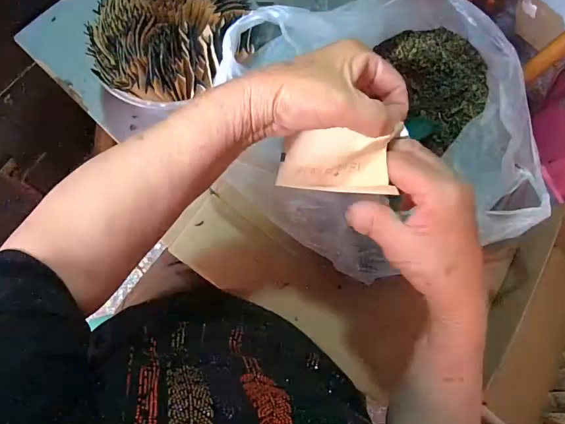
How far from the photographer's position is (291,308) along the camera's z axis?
1.408ft

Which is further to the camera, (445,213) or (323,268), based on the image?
(323,268)

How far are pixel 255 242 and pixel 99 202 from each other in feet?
0.766

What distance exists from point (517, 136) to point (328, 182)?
248 mm

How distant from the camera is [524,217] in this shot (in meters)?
0.354

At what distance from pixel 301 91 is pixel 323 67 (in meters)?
0.024

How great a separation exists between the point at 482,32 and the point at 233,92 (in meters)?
0.325

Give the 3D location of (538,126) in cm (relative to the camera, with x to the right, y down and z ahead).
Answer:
(55.3, -20.1, 73.6)

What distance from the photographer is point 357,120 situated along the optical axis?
0.235 meters

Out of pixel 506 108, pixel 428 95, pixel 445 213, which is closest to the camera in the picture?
pixel 445 213

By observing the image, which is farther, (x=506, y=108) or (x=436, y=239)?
(x=506, y=108)

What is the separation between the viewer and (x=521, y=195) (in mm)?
434

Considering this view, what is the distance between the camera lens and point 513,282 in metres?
0.518

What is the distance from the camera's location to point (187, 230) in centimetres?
41.7

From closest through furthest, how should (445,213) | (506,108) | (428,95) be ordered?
(445,213) → (506,108) → (428,95)

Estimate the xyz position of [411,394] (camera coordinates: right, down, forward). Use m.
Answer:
(0.108, 0.147, 0.296)

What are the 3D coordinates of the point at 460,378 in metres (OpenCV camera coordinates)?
(0.139, 0.124, 0.270)

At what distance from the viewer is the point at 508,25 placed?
798mm

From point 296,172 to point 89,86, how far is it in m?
0.278

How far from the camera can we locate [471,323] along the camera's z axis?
0.832 ft

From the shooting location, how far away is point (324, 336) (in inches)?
16.91

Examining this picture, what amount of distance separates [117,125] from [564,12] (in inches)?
43.76
